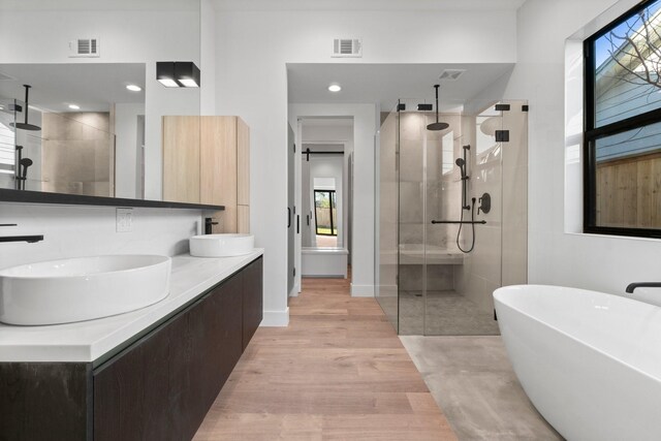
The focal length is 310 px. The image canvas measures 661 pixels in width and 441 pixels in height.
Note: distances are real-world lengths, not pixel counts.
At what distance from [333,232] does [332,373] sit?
3.40m

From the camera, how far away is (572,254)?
2262 mm

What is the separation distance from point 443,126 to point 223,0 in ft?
7.74

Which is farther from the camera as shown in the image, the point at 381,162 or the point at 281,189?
the point at 381,162

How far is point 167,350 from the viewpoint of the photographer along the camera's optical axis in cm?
98

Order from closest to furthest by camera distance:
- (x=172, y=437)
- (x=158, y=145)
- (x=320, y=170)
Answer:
(x=172, y=437) < (x=158, y=145) < (x=320, y=170)

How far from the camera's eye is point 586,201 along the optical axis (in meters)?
2.31

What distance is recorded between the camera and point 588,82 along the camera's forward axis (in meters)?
2.34

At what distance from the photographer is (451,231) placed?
10.2ft

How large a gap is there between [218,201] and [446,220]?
7.16 feet

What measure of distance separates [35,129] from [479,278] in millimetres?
3404

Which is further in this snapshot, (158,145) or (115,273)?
(158,145)

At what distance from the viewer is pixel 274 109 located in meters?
2.96

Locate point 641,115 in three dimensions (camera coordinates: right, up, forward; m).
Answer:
(1.96, 0.66, 1.94)

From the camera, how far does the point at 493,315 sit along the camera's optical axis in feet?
9.41

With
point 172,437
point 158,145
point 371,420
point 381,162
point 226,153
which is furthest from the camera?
point 381,162

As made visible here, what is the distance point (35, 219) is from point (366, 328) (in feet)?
8.09

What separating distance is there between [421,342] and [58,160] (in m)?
2.60

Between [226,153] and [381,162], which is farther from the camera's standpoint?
[381,162]

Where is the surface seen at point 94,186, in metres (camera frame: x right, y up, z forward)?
(-1.00, 0.14, 1.31)

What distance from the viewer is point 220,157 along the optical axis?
2633 millimetres

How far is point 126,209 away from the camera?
1565mm

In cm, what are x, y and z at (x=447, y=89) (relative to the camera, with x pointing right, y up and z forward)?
(134, 150, 351)
